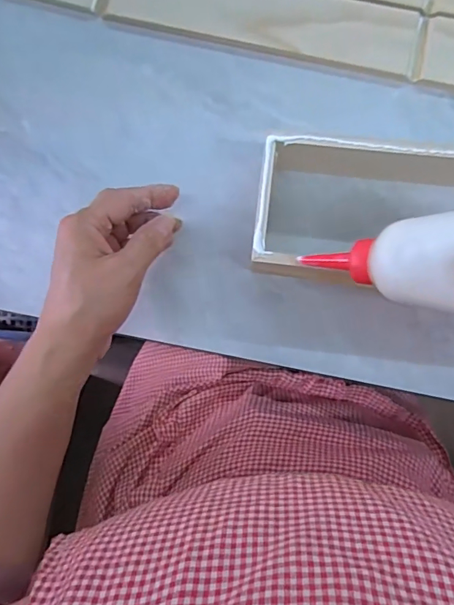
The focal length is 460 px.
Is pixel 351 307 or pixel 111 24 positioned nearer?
pixel 351 307

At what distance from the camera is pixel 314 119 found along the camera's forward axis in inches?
15.75

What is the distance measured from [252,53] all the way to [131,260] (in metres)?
0.223

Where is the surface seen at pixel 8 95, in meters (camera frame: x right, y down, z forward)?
(-0.195, -0.185, 0.423)

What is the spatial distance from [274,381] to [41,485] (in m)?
0.225

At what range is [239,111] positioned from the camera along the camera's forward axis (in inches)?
15.87

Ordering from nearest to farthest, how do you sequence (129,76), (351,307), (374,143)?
(374,143), (351,307), (129,76)

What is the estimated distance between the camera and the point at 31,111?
422 millimetres

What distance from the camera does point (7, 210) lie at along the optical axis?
0.411 meters

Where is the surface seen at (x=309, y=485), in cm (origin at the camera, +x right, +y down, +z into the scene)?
(3.8, 8.5, 20.9)

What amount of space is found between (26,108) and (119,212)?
6.81 inches

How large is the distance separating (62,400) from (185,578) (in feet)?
0.577

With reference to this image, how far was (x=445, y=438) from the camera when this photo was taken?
3.365 ft

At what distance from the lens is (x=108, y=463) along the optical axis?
40.1 centimetres

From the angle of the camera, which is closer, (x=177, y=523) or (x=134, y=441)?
(x=177, y=523)

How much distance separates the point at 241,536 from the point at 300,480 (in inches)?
1.90

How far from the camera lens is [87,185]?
1.344 feet

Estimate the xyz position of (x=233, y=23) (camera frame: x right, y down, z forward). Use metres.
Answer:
(0.006, -0.240, 0.408)

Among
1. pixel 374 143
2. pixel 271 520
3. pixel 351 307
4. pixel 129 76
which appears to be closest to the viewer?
pixel 271 520

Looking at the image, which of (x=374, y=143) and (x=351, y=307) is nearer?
(x=374, y=143)

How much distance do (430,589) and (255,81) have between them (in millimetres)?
384

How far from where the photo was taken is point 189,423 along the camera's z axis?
408 millimetres

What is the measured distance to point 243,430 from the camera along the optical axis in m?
0.374
